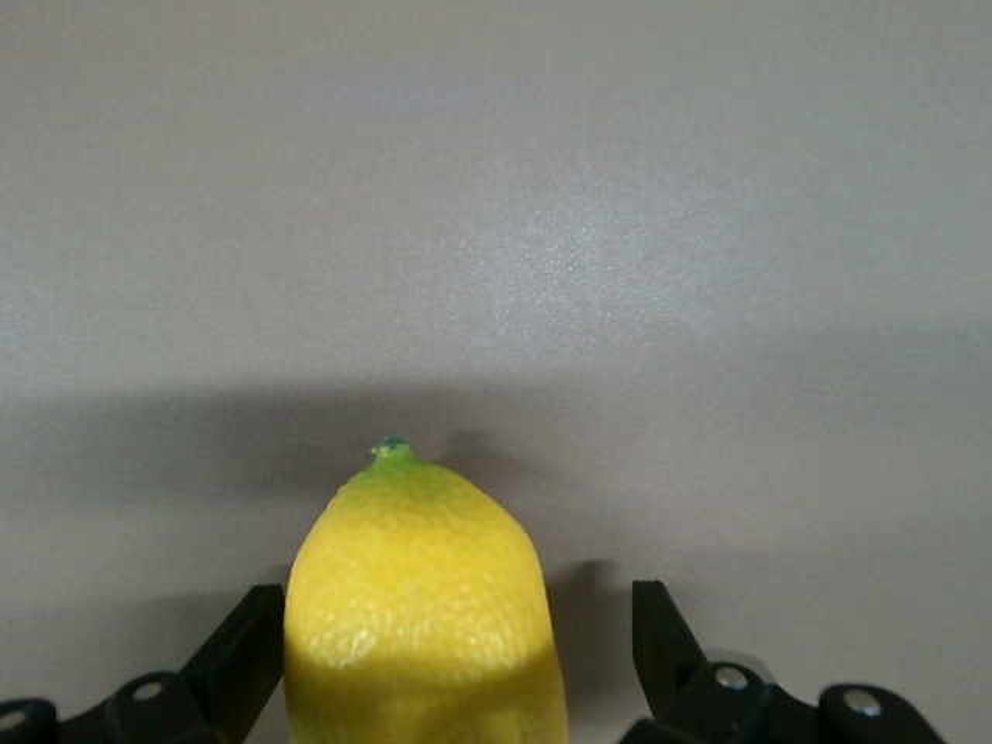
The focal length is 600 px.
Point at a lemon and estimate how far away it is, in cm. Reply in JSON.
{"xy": [422, 642], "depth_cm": 11.1}
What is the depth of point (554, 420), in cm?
16.6
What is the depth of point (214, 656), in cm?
11.6
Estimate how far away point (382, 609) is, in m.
0.114
